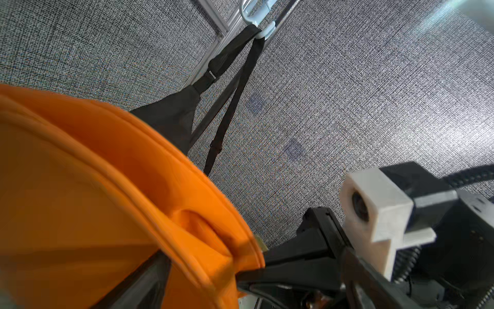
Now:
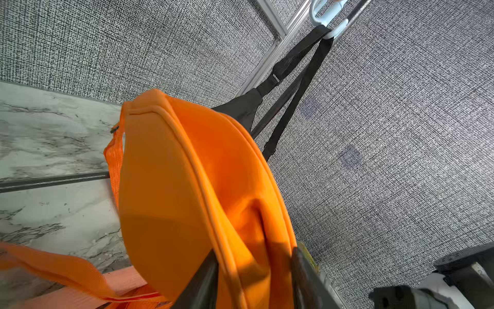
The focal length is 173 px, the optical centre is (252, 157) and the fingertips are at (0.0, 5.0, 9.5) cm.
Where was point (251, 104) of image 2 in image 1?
[188, 102]
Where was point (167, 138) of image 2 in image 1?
[43, 149]
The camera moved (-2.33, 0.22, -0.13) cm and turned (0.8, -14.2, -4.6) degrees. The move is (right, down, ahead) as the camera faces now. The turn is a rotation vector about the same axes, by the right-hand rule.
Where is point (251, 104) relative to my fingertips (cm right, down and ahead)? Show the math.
Same point in image 1: (188, 102)
Lens distortion: small, but non-square pixels can throw off triangulation
Estimated depth ~ 31.2 cm
Right of the camera ~ -0.1 cm
Down from the camera ~ -9.0 cm
Offset = (right, down, depth) - fingertips = (-0.1, -9.0, 31.2) - (0.0, 5.0, 9.5) = (-0.1, -14.0, 21.7) cm
Between the fingers? no
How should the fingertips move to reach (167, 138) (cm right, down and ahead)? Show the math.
Same point in image 1: (43, 149)
Lens distortion: small
Without the rotation = (43, 149) rotated by (-0.8, 14.2, 4.6) degrees = (126, 141)
Shift in x = 126 - 167 = -41 px
Pixels from centre = 126 - 252 = -126 px
Depth = (focal length * move right - pixels from centre * move ahead) / shift = (173 * (-2.33) - (-126) * (-0.13)) / (-41) = (-403.09 - 16.38) / (-41) = -419.47 / (-41) = 10.2 cm
Right of the camera = (x - centre x) * depth / focal length = (167 - 252) * 10.2 / 173 = -5.0 cm
Down from the camera = (y - centre y) * depth / focal length = (138 - 157) * 10.2 / 173 = -1.1 cm
Offset = (right, down, depth) - fingertips = (-5.0, -1.1, 10.2) - (0.0, 5.0, 9.5) = (-5.0, -6.1, 0.7) cm
Between the fingers? no
